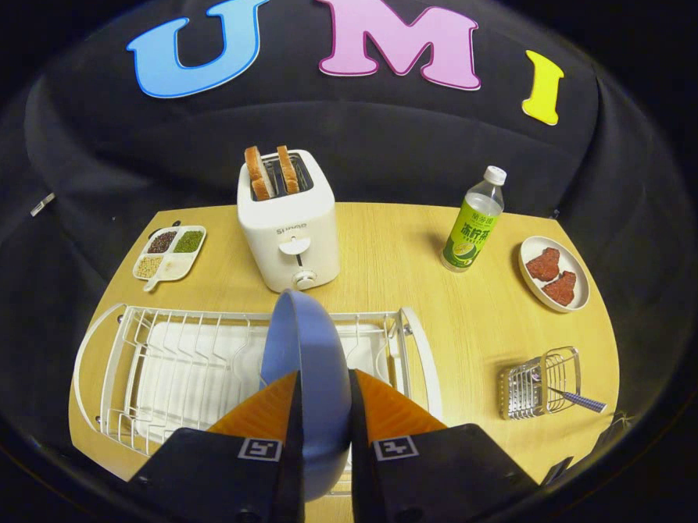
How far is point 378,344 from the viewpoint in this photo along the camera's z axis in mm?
344

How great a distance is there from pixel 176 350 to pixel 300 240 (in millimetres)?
263

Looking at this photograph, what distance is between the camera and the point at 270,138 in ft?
1.564

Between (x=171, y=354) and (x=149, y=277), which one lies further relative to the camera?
(x=149, y=277)

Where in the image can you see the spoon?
(573, 399)

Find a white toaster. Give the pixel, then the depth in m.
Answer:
(289, 225), 0.291 m

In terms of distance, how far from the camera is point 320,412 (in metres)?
0.089

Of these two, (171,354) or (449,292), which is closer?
(171,354)

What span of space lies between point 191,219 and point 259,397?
571 millimetres

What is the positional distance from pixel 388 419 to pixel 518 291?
457mm

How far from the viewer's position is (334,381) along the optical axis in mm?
106

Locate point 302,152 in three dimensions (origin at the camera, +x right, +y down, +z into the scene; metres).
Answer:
(-0.077, -0.220, 0.407)

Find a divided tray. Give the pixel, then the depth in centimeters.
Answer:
[172,251], 42.9 centimeters

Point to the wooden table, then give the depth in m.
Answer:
[416,261], 0.471 m

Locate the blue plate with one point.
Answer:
(307, 369)

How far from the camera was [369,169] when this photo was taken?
0.573 metres

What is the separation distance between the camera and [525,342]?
1.111ft

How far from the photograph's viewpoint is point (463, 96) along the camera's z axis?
415mm

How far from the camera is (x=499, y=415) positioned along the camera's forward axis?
0.826 ft

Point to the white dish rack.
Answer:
[173, 369]

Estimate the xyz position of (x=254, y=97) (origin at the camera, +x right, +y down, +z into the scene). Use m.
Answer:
(-0.181, -0.384, 0.389)

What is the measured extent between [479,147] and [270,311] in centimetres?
64.3

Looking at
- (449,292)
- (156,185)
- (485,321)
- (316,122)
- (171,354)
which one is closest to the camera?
(171,354)
